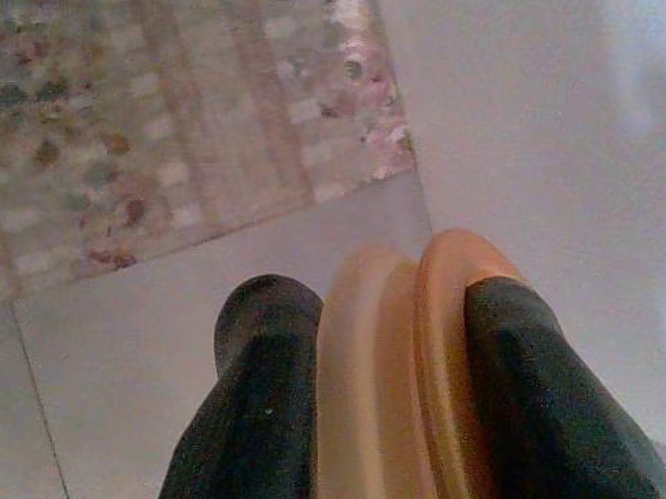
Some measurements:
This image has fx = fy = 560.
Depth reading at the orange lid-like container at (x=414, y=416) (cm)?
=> Roughly 6.8 centimeters.
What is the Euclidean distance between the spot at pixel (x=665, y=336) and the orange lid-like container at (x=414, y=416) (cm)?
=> My estimate is 28.7 centimeters.
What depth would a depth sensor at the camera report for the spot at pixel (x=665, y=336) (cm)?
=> About 29.5 centimeters.
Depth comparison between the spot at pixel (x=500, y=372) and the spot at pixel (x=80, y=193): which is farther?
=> The spot at pixel (x=80, y=193).
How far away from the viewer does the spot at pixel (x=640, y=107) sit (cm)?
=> Somewhere near 27.6 centimeters.
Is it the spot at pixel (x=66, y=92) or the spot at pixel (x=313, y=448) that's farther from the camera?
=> I think the spot at pixel (x=66, y=92).
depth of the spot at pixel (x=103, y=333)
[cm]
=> It's 61.5 centimeters away.
